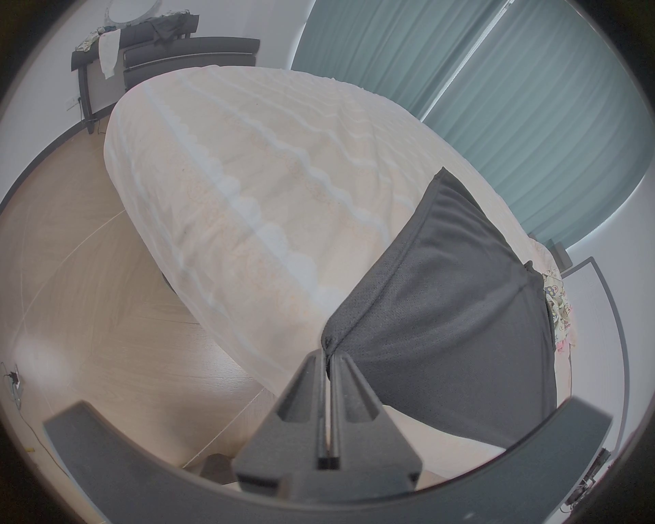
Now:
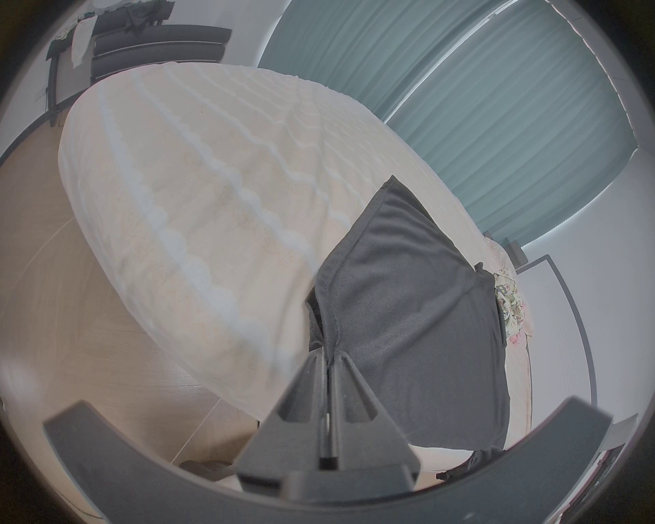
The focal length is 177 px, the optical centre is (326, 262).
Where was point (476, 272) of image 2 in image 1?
[527, 270]
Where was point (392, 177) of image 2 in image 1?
[443, 169]
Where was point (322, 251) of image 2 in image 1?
[393, 229]
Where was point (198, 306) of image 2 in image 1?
[273, 272]
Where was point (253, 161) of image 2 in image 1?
[316, 145]
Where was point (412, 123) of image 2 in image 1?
[448, 120]
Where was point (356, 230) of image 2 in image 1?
[420, 213]
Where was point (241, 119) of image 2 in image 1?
[295, 112]
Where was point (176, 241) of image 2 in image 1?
[250, 206]
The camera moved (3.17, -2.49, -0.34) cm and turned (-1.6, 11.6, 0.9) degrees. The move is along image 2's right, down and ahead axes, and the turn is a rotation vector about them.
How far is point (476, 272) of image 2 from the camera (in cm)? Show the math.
Same point in image 1: (527, 270)
Lens distortion: too large to triangulate
Estimated depth ~ 42.5 cm
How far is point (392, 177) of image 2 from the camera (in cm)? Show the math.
Same point in image 1: (443, 169)
Lens distortion: too large to triangulate
Estimated depth ~ 32.7 cm
